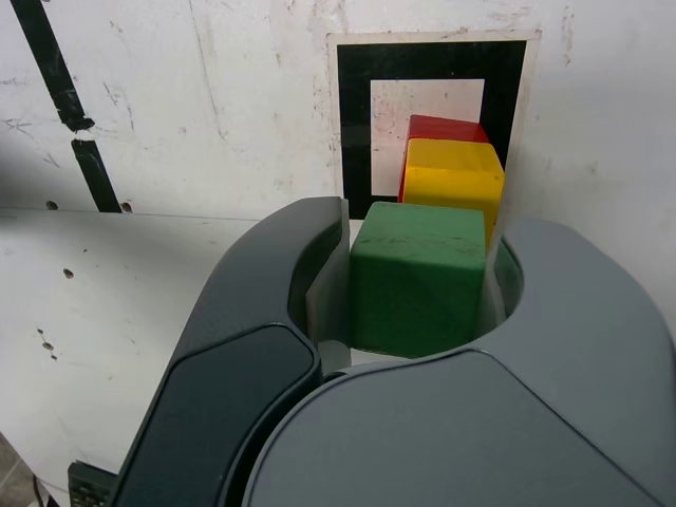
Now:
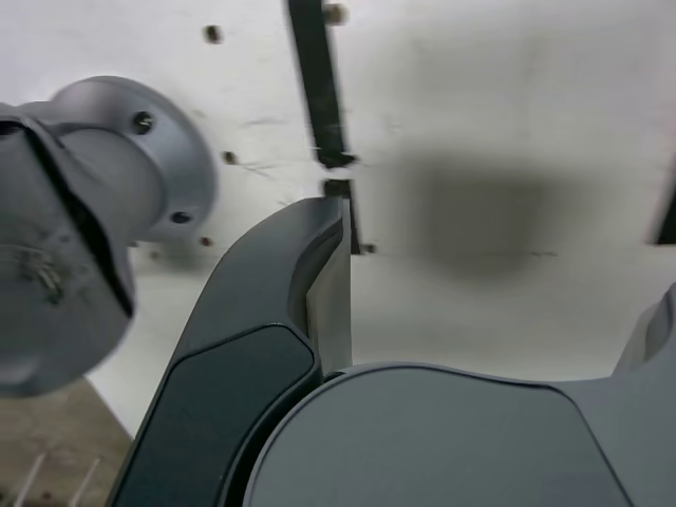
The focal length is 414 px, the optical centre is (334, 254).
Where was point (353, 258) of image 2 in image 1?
[116, 216]
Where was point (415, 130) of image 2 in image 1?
[134, 100]
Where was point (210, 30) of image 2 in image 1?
out of view
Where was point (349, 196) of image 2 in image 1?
[97, 157]
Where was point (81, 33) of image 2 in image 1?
out of view
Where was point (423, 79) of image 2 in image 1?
[127, 55]
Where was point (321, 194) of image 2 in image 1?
[74, 153]
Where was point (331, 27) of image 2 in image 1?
[41, 2]
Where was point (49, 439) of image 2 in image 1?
out of view
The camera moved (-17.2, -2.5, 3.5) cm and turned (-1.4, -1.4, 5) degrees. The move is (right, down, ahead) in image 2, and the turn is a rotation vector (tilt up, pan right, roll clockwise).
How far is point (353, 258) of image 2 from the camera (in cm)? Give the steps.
Match in image 1: (116, 216)
Lens distortion: small
Corrected for the turn = (116, 216) rotated by (1.4, 1.4, -5) degrees = (125, 225)
Shift in x = 125 - 353 = -228 px
Pixels from centre = 125 - 334 = -209 px
Depth = (focal length × move right - pixels from centre × move ahead) / shift = (414 × (-17.2) - (-209) × 3.5) / (-228) = (-7120.8 - (-731.5)) / (-228) = -6389.3 / (-228) = 28.0 cm
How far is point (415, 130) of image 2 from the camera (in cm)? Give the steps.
Match in image 1: (134, 100)
Lens distortion: small
Corrected for the turn = (134, 100) rotated by (1.4, 1.4, -5) degrees = (132, 108)
Shift in x = 132 - 415 = -283 px
Pixels from centre = 132 - 334 = -202 px
Depth = (focal length × move right - pixels from centre × move ahead) / shift = (414 × (-17.2) - (-202) × 3.5) / (-283) = (-7120.8 - (-707)) / (-283) = -6413.8 / (-283) = 22.7 cm
